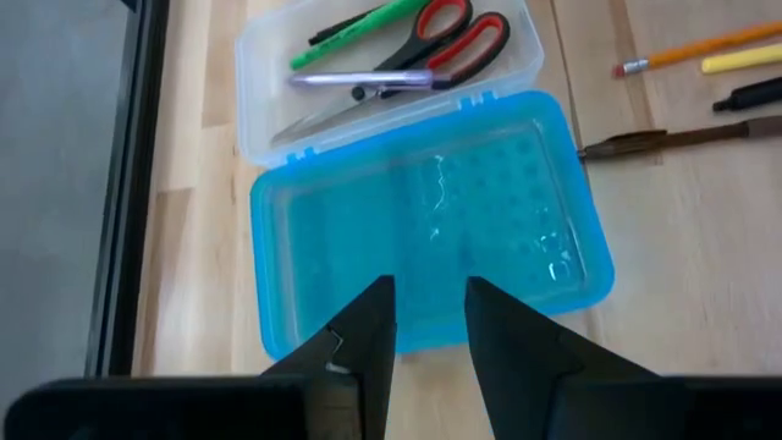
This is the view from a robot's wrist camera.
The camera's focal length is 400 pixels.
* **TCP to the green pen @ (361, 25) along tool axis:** 25.8cm
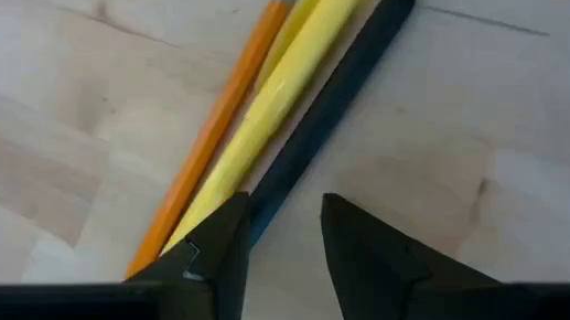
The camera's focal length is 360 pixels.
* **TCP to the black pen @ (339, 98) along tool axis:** 1.7cm
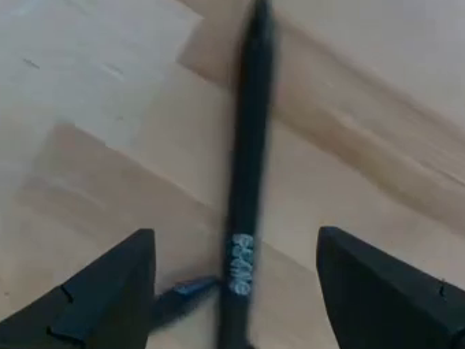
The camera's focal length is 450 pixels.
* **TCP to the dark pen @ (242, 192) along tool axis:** 2.2cm
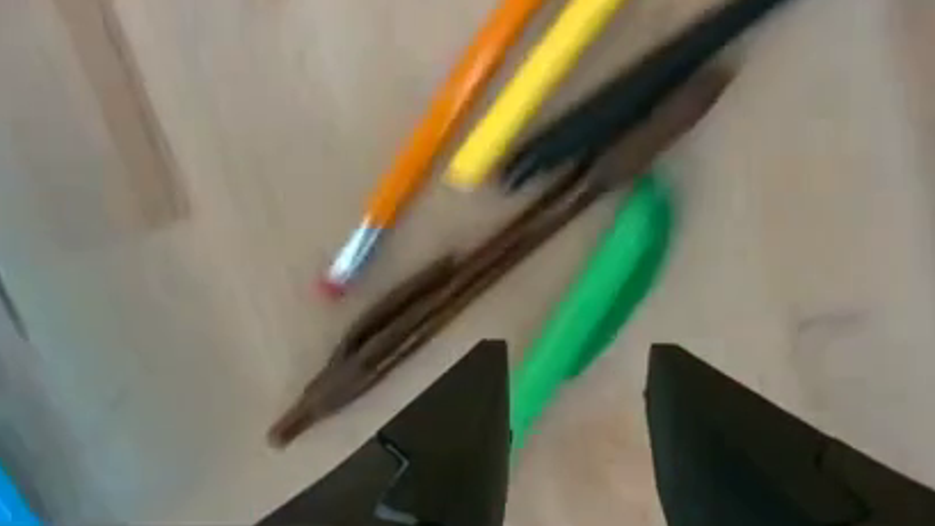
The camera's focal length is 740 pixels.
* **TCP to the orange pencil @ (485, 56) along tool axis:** 8.8cm
